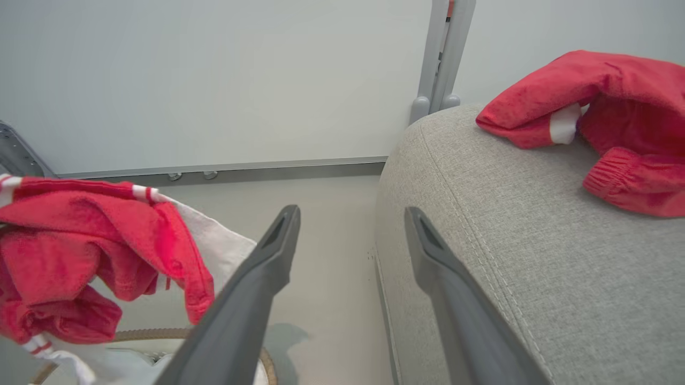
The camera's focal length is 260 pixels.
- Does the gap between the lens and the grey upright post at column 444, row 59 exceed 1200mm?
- No
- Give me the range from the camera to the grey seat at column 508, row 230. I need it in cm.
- 18.6cm, roughly.
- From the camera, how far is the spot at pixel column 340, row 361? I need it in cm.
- 40.5cm.
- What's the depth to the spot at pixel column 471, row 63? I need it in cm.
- It's 52.7cm away.
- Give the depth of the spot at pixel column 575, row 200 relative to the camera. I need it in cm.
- Close to 18.4cm.
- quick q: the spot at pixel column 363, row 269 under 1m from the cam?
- Yes
